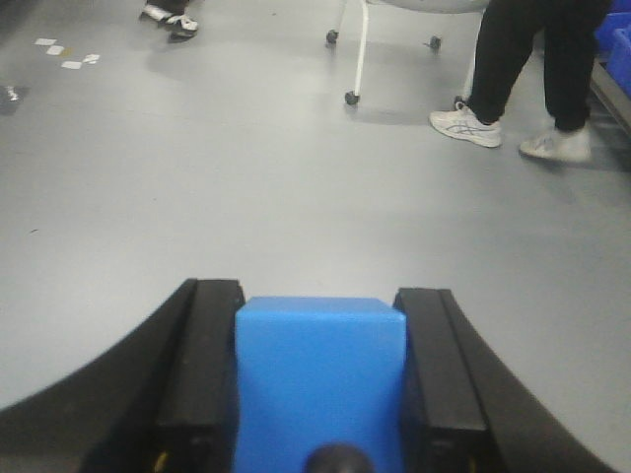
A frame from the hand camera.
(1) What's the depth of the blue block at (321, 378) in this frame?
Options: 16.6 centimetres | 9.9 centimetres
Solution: 9.9 centimetres
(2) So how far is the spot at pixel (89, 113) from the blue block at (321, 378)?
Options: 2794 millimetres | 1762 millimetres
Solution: 1762 millimetres
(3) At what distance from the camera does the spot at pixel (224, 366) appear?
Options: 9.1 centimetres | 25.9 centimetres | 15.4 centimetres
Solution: 9.1 centimetres
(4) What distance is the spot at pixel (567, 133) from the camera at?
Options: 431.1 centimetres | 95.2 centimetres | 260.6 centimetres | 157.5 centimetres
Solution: 157.5 centimetres
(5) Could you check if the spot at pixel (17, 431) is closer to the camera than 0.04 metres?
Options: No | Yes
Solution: No
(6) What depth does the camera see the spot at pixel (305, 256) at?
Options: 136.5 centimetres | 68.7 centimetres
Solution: 136.5 centimetres
